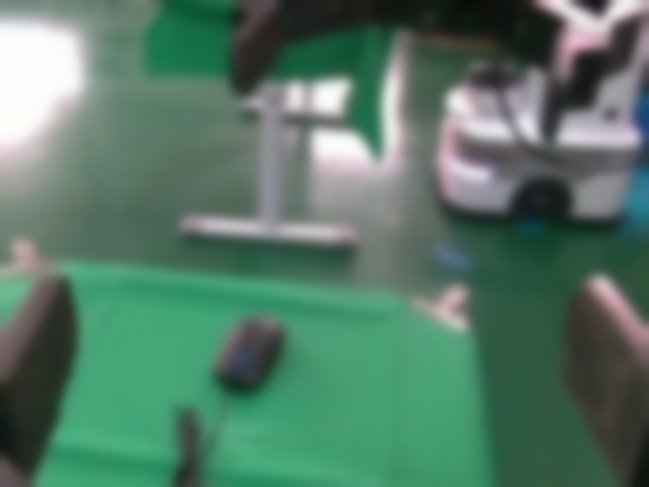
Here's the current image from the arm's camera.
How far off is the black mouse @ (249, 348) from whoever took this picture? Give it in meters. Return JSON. {"answer_m": 0.80}
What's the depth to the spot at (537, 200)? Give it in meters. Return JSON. {"answer_m": 2.38}
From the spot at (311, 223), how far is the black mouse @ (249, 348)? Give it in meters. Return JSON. {"answer_m": 1.60}
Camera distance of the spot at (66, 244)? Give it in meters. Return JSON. {"answer_m": 2.20}
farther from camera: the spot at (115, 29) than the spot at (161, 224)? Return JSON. {"answer": true}
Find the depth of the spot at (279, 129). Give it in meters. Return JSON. {"answer_m": 2.12}
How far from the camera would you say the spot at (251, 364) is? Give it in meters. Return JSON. {"answer_m": 0.79}
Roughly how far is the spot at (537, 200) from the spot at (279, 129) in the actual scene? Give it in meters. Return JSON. {"answer_m": 0.83}
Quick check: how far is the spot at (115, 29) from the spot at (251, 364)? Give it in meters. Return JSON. {"answer_m": 3.44}
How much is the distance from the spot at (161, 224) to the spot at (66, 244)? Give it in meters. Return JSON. {"answer_m": 0.29}
